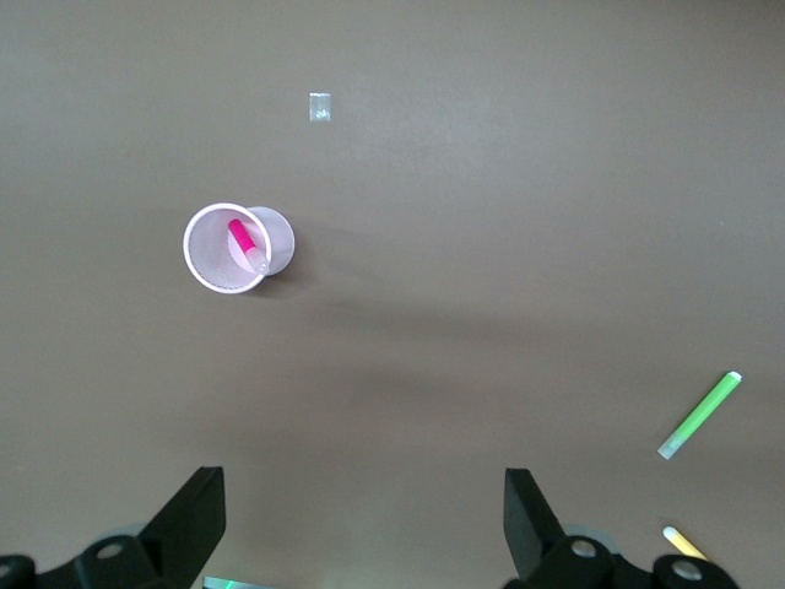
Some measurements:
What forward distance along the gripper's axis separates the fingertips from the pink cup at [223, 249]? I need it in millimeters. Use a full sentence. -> In the gripper's forward direction, the gap from the tips to the pink cup at [223, 249] measures 392 mm.
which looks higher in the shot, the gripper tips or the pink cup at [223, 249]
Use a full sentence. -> In the shot, the pink cup at [223, 249] appears higher than the gripper tips.
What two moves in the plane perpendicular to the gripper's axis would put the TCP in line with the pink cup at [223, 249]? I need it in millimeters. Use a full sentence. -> It's 189 mm left and 86 mm up in the gripper's frame.
